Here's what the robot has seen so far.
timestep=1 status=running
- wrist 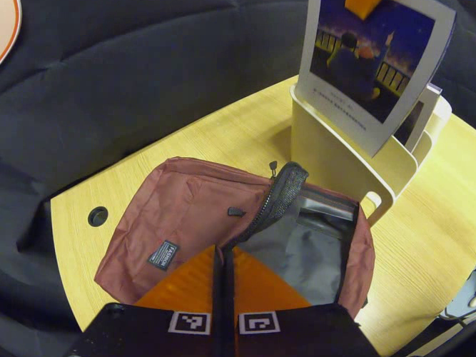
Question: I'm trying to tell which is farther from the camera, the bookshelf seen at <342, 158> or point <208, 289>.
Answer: The bookshelf seen at <342, 158> is deeper.

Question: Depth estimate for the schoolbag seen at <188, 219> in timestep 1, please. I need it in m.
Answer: The schoolbag seen at <188, 219> in timestep 1 sits about 0.340 m away.

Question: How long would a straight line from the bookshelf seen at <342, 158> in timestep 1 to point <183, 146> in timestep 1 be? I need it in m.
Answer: That's roughly 0.378 m.

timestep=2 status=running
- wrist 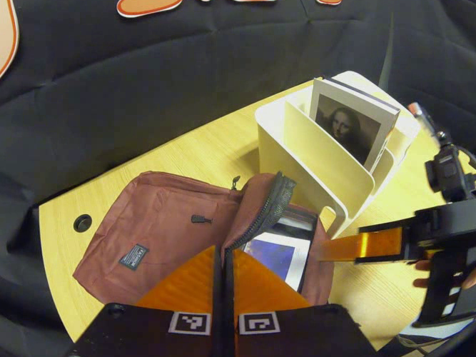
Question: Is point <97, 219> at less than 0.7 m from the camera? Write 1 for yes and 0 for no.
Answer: 1

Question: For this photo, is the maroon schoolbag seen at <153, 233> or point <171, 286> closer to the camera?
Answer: Going with point <171, 286>.

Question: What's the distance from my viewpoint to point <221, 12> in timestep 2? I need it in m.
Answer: Close to 0.361 m.

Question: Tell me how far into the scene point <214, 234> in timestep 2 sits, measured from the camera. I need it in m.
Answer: I'd estimate 0.377 m.

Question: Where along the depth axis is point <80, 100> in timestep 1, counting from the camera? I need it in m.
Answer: It's about 0.324 m away.

